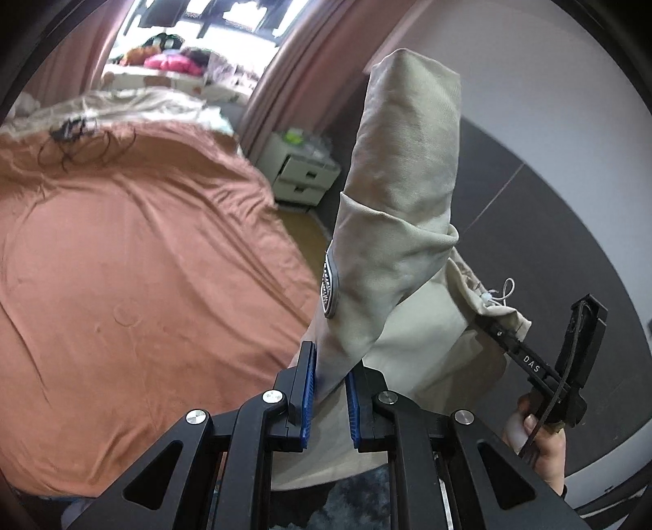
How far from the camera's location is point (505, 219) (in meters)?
0.936

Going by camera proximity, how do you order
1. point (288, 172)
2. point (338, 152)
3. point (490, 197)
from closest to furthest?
point (490, 197) → point (288, 172) → point (338, 152)

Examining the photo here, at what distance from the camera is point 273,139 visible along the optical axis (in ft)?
4.812

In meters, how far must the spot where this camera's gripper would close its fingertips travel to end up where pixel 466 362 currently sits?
0.221

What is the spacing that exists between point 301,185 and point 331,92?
0.760 m

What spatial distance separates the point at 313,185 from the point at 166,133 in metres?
1.116

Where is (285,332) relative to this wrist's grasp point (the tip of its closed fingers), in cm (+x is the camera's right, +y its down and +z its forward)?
(-8.6, 6.5, 36.9)

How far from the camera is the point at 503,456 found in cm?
4.1

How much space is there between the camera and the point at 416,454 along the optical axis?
49mm

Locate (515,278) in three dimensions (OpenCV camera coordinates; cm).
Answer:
(87.9, -2.1, 92.7)

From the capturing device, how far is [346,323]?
0.274 ft

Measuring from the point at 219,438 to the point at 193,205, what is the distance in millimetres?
683

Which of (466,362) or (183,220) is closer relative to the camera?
(466,362)

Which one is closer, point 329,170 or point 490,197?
point 490,197

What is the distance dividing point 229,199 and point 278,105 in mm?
1119

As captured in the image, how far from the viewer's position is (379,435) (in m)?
0.061

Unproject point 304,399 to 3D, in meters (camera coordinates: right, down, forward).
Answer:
(-0.008, 0.038, 0.076)

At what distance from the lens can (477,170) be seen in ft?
3.273

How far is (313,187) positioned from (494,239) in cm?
118.2

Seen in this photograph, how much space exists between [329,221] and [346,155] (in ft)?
1.673

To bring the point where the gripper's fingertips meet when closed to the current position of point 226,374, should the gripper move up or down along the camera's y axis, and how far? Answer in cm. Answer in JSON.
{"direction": "down", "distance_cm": 11.6}

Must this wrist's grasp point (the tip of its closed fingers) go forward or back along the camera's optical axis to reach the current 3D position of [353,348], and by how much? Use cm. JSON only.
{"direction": "back", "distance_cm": 4.6}

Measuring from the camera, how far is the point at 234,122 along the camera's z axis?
4.506ft

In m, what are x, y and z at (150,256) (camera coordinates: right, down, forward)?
(-0.375, -0.057, 0.433)

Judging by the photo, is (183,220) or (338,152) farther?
(338,152)

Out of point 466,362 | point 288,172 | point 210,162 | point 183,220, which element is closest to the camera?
point 466,362

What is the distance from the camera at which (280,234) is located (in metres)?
0.706
